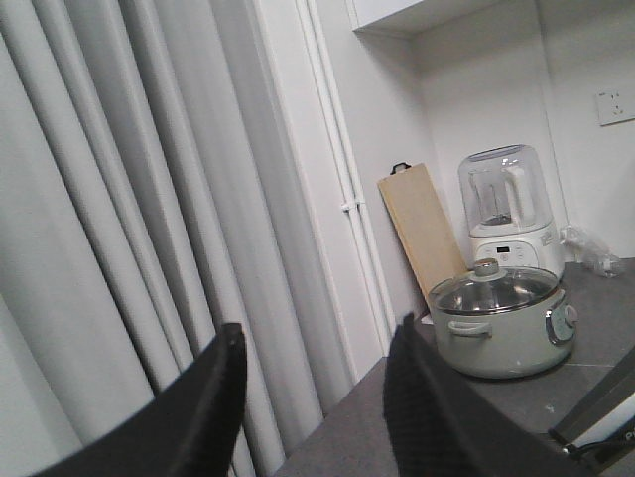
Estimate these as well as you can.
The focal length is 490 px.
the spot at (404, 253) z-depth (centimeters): 123
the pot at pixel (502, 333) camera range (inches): 33
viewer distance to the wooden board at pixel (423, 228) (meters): 1.25
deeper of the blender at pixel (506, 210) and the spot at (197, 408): blender at pixel (506, 210)
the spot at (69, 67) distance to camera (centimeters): 61
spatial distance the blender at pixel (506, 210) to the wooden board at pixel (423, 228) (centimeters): 22
